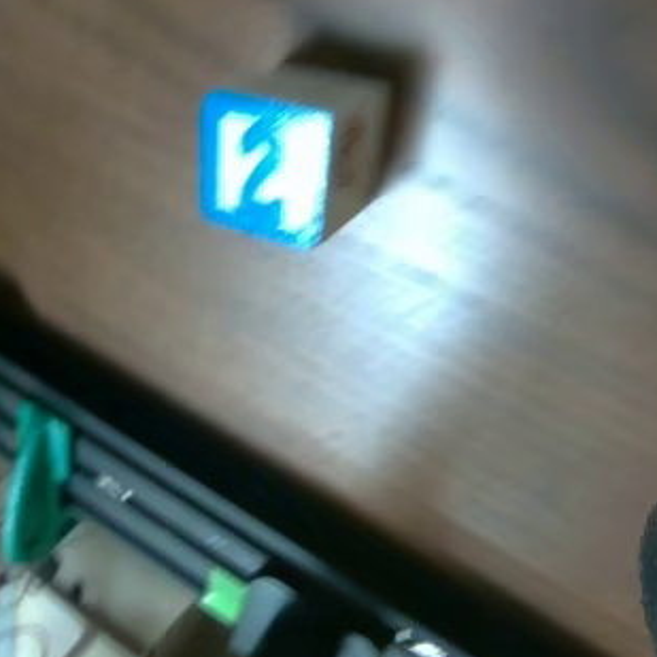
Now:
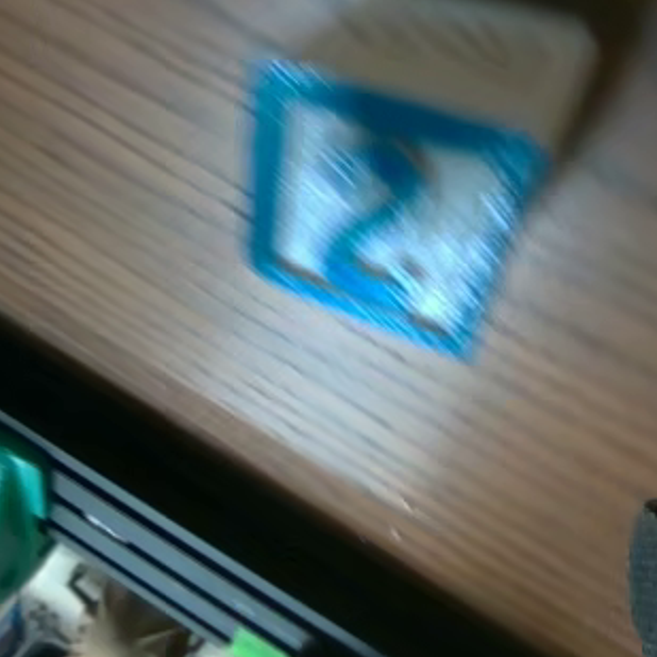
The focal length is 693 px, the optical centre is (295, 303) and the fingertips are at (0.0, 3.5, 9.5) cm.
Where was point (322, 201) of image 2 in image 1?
[232, 169]
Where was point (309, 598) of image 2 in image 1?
[266, 524]
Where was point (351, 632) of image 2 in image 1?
[303, 546]
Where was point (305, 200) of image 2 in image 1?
[224, 170]
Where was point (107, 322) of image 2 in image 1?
[123, 316]
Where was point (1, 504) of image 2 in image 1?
[31, 471]
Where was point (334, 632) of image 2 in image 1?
[288, 550]
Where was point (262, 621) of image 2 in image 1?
[229, 551]
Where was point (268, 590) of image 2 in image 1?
[239, 520]
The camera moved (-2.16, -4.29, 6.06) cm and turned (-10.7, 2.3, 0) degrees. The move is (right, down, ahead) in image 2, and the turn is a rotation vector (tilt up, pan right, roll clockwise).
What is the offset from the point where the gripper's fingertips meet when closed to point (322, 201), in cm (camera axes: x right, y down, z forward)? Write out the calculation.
Match in image 1: (232, 169)
Lens distortion: small
With the camera's turn undone = (232, 169) rotated by (10.7, -2.3, 0) degrees = (199, 27)
Disparity in y = 27 − 201 = -174 px
Pixels from centre = 27 − 303 = -276 px
Depth = (focal length × move down − pixels from centre × move ahead) ÷ disparity = (693 × (-4.29) − (-276) × 6.06) ÷ (-174) = (-2972.97 − (-1672.56)) ÷ (-174) = -1300.41 ÷ (-174) = 7.5 cm
Right of the camera = (x − centre x) × depth ÷ focal length = (322 − 295) × 7.5 ÷ 693 = 0.3 cm
Down from the camera = (y − centre y) × depth ÷ focal length = (201 − 303) × 7.5 ÷ 693 = -1.1 cm
From the fingertips = (right, down, depth) − fingertips = (0.3, -1.1, 7.5) − (0.0, 3.5, 9.5) = (0.3, -4.6, -2.0) cm
Between the fingers? no
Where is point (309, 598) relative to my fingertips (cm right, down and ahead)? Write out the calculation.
Match in image 1: (266, 524)
Lens distortion: small
With the camera's turn undone = (266, 524) rotated by (10.7, -2.3, 0) degrees = (240, 388)
Disparity in y = 388 − 598 = -210 px
Pixels from centre = 388 − 303 = 85 px
Depth = (focal length × move down − pixels from centre × move ahead) ÷ disparity = (693 × (-4.29) − 85 × 6.06) ÷ (-210) = (-2972.97 − 515.1) ÷ (-210) = -3488.07 ÷ (-210) = 16.6 cm
Right of the camera = (x − centre x) × depth ÷ focal length = (309 − 295) × 16.6 ÷ 693 = 0.3 cm
Down from the camera = (y − centre y) × depth ÷ focal length = (598 − 303) × 16.6 ÷ 693 = 7.1 cm
From the fingertips = (right, down, depth) − fingertips = (0.3, 7.1, 16.6) − (0.0, 3.5, 9.5) = (0.3, 3.6, 7.1) cm
Between the fingers? no
